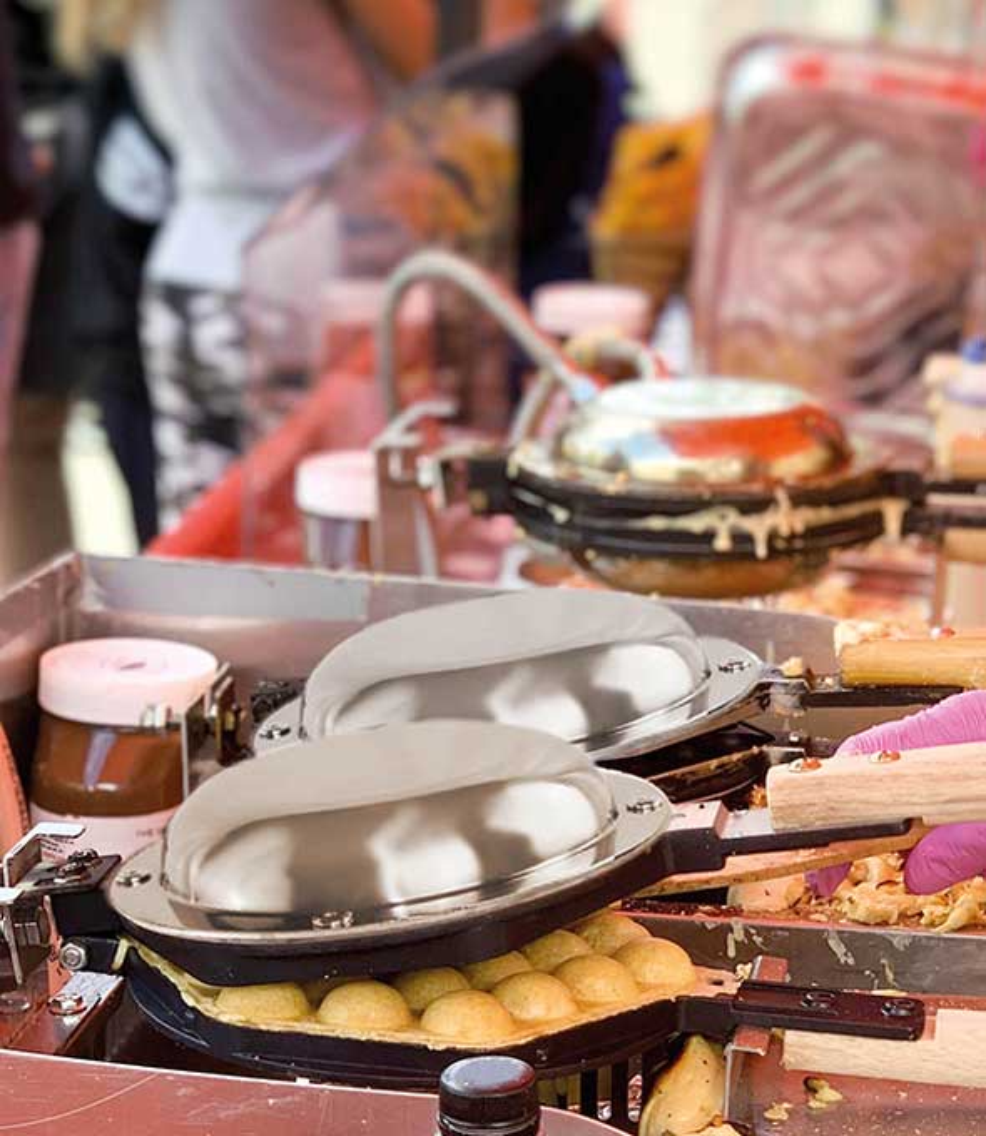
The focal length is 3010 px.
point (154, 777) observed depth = 4.3 feet
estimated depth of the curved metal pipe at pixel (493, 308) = 5.5 feet
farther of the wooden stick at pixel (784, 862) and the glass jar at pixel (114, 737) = the glass jar
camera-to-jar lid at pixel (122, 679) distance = 4.3 feet
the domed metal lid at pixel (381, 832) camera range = 3.5 feet
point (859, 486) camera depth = 5.0 feet
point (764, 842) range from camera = 3.6 feet
